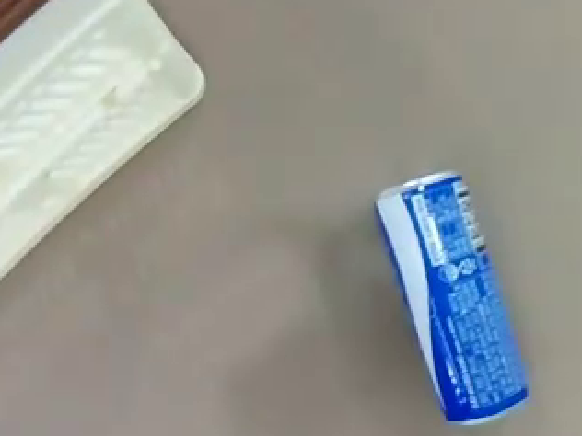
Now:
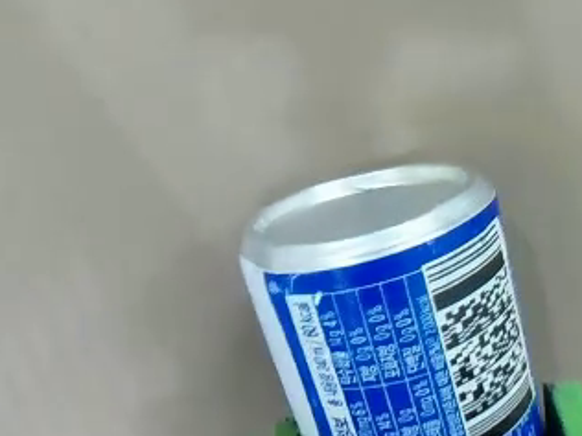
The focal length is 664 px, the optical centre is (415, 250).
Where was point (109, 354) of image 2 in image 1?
[288, 268]
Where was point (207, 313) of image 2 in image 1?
[336, 245]
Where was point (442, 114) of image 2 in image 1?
[431, 157]
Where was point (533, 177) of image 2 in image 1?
[470, 180]
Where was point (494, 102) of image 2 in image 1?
[451, 150]
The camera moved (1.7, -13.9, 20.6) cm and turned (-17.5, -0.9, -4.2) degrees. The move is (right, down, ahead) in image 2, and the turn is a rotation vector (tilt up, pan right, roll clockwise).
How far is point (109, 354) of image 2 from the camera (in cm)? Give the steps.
Same point in image 1: (288, 268)
Lens distortion: too large to triangulate
Depth by eye ≈ 16.5 cm
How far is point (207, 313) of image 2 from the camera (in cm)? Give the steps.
Same point in image 1: (336, 245)
Lens distortion: too large to triangulate
Depth by eye ≈ 16.4 cm
